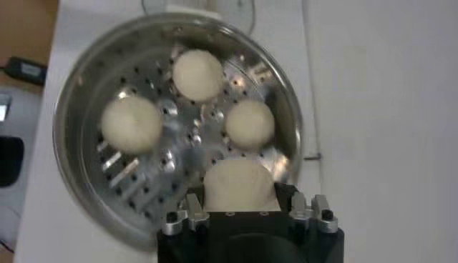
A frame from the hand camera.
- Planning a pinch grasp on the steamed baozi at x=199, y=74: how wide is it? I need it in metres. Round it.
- Roughly 0.07 m.
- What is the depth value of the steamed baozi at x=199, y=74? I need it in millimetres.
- The camera is 336 mm from the steamed baozi at x=199, y=74.
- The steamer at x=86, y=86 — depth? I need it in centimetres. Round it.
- The steamer at x=86, y=86 sits about 29 cm away.
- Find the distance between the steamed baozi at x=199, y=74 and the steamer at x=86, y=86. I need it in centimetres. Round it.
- It comes to 14 cm.
